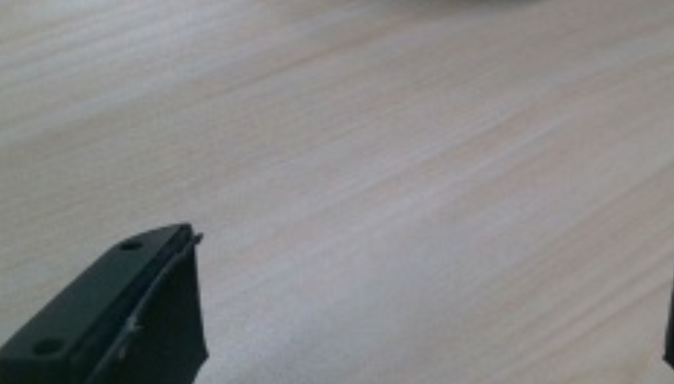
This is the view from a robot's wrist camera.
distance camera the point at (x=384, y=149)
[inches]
Depth: 6.9 inches.
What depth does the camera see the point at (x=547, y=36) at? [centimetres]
About 21.4 centimetres.
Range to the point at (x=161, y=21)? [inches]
Around 7.3 inches.
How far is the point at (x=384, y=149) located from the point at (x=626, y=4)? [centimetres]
Estimated: 12.7 centimetres.
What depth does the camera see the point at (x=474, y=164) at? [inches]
Roughly 7.0 inches.
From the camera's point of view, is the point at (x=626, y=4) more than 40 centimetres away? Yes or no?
no
